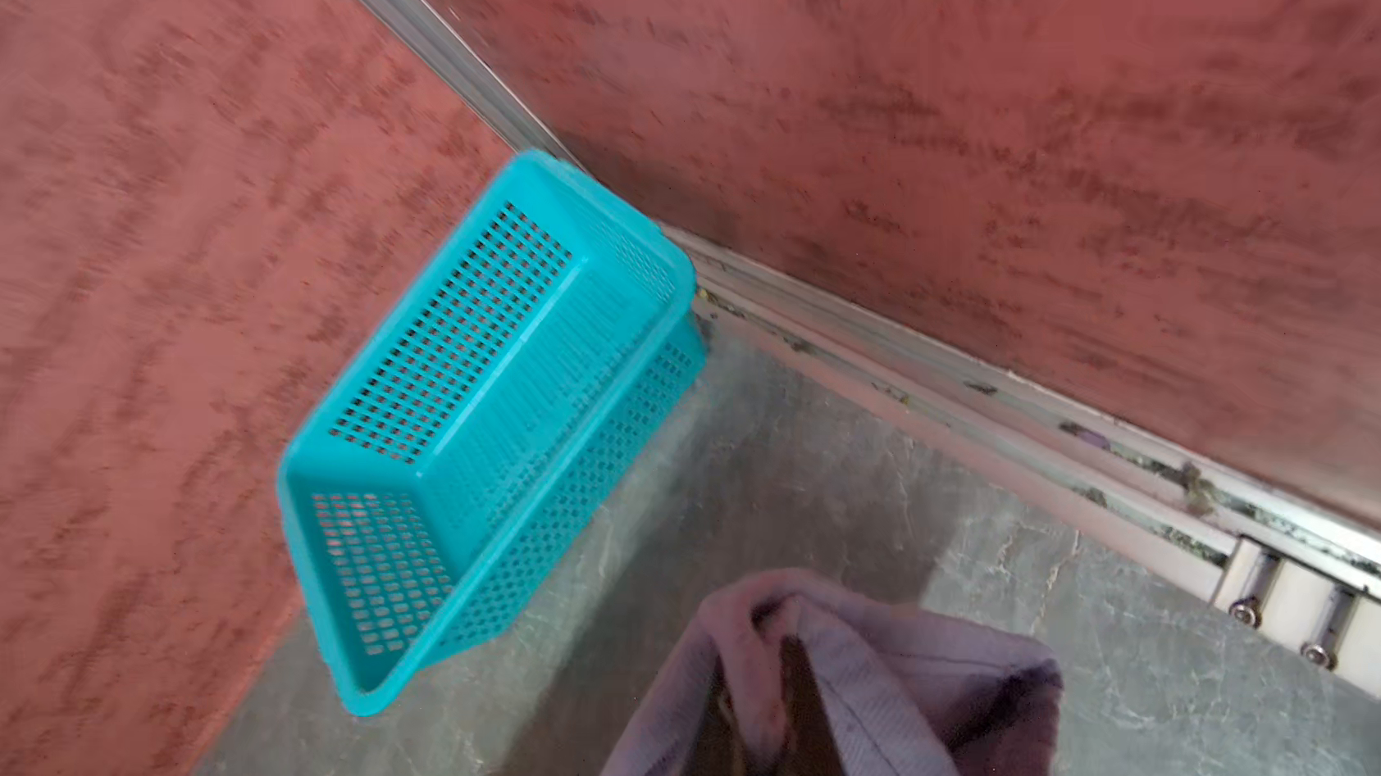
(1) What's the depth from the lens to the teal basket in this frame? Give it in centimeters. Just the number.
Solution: 53.7
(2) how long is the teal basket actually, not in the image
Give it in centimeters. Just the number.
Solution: 35.7
